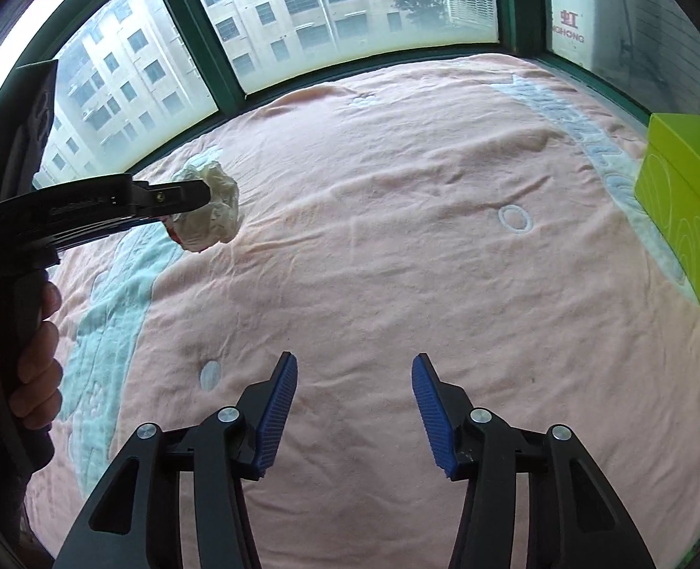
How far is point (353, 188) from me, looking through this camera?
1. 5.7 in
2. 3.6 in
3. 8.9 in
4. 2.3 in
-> 3
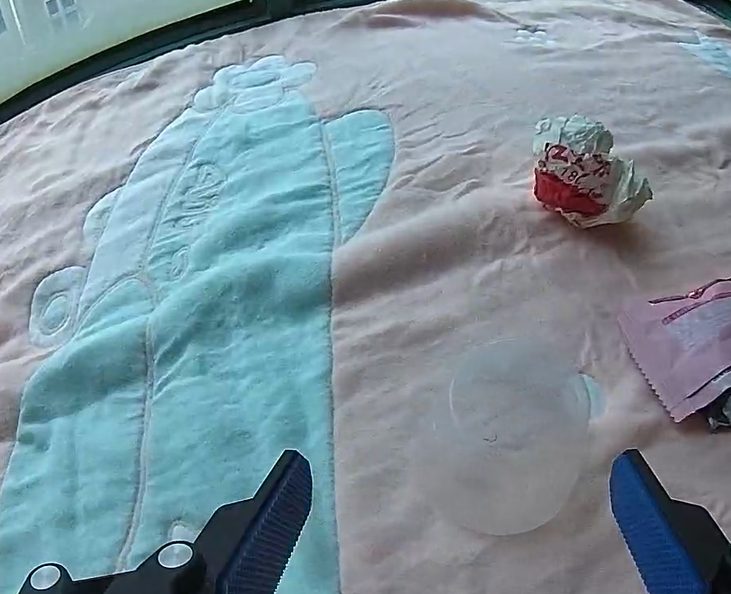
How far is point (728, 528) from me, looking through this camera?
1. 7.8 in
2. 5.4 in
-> 2
